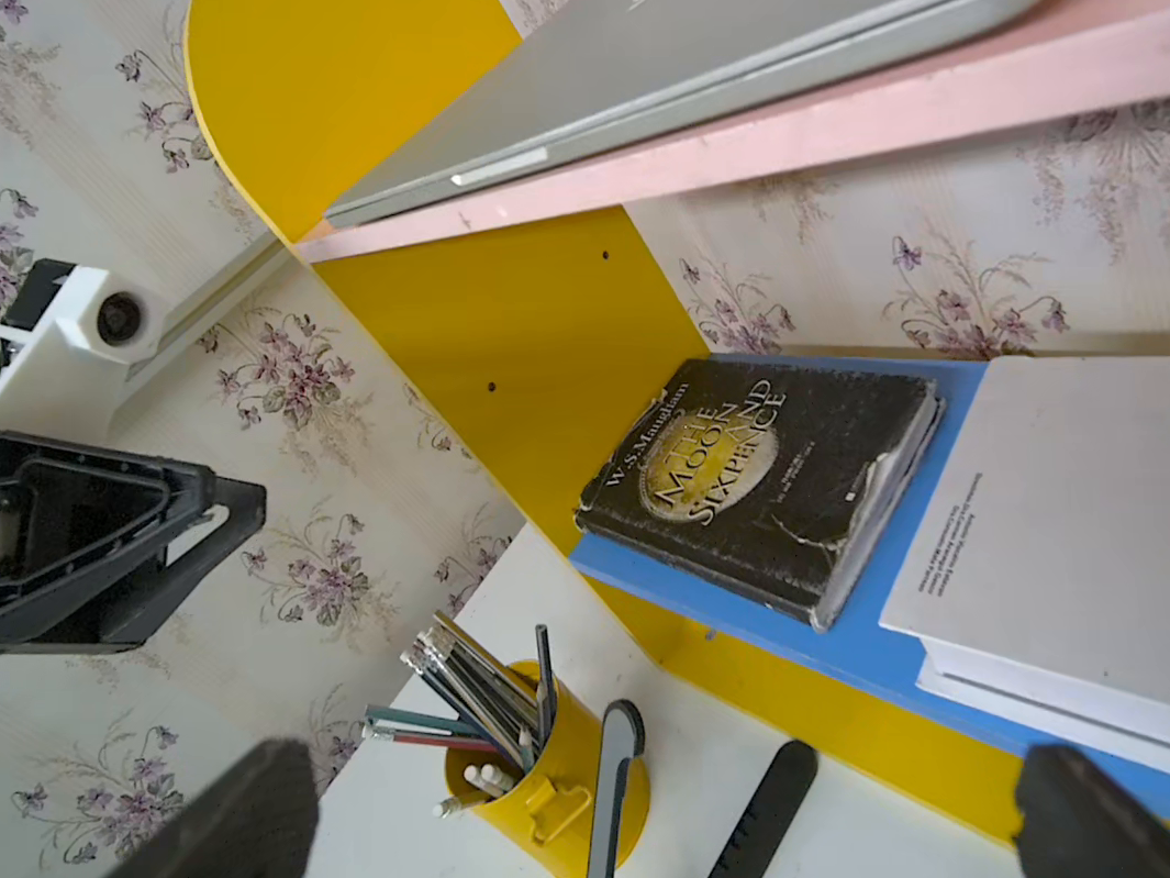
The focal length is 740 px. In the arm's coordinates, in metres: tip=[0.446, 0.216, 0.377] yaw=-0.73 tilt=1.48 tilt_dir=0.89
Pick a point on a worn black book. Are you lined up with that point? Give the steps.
Worn black book: at (750, 482)
Where the gripper would land, going straight down: below the picture
Error right in the picture ≈ -0.055 m
Error up in the picture ≈ 0.292 m
Picture right, in the arm's axes = (cos(yaw), sin(yaw)) = (cos(-0.73), sin(-0.73)) = (0.745, -0.667)
Picture up, in the arm's axes = (-sin(yaw), cos(yaw)) = (0.667, 0.745)
Move = error right · picture right + error up · picture up = -0.055 · (0.745, -0.667) + 0.292 · (0.667, 0.745) = (0.154, 0.254) m
New position = tip + move = (0.446, 0.216) + (0.154, 0.254) = (0.600, 0.470) m
Distance to move = √(0.154² + 0.254²) = 0.297 m
Lined up (within 0.02 m)? 0.297 ≥ 0.02, so no
